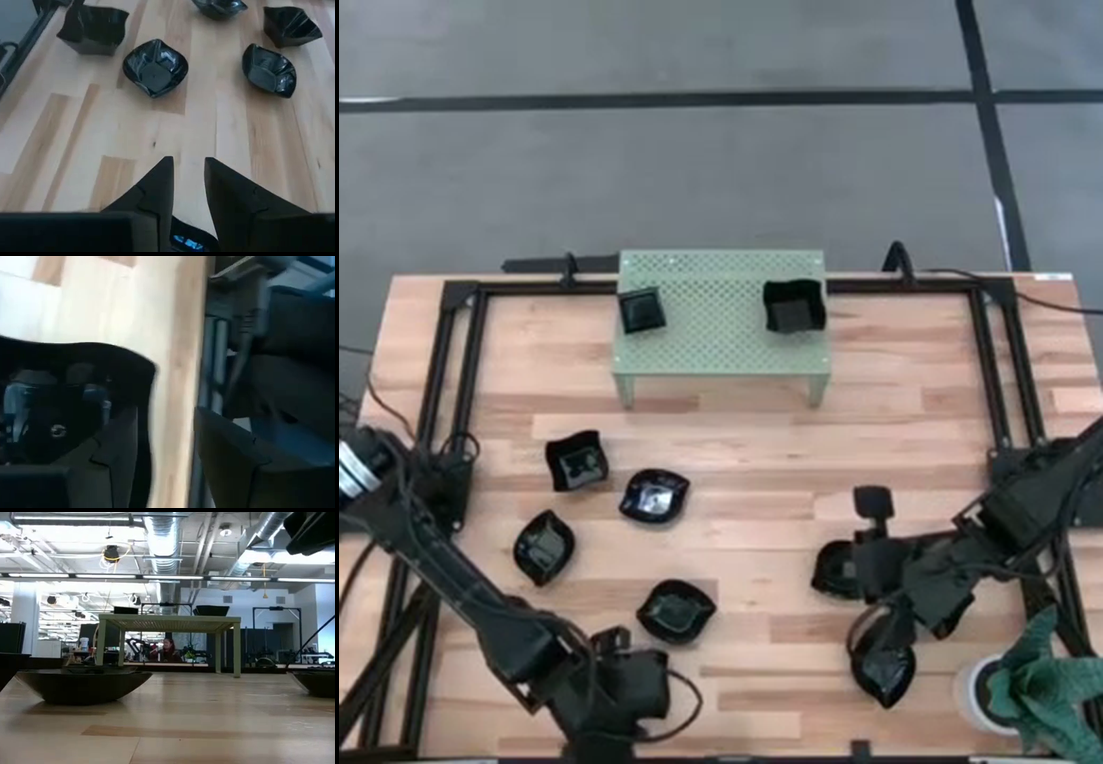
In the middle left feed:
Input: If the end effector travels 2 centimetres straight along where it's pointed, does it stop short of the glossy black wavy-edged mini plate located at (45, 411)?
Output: nope
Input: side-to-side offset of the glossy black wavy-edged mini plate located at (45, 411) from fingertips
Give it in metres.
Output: left 0.060
